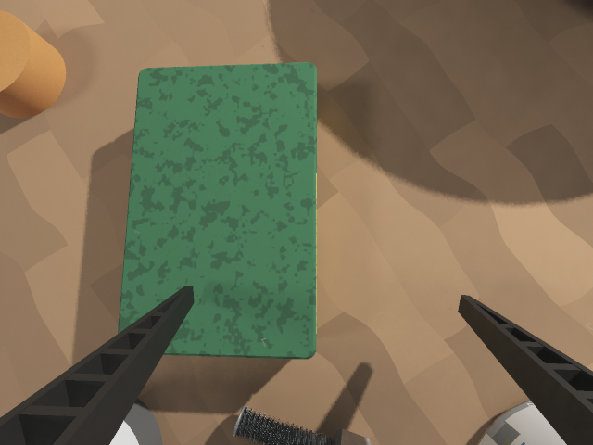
The lateral offset of the cylinder at (x=27, y=69) from the gripper fingertips is 13 cm to the left.
Along where the gripper points, the separation between its tips and the cylinder at (x=27, y=69) is 6 cm.
I need to move sideways to line up with the sponge, and the move is 4 cm to the left.
From where the picture was taken, the sponge is about 12 cm away.
Compared with the jaws, the bolt is off to the left.
The surface at (x=142, y=48) lies ahead of the gripper tips, along the gripper axis, by 8 cm.
The TCP must translate sideways to align with the surface at (x=142, y=48), by 9 cm to the left.
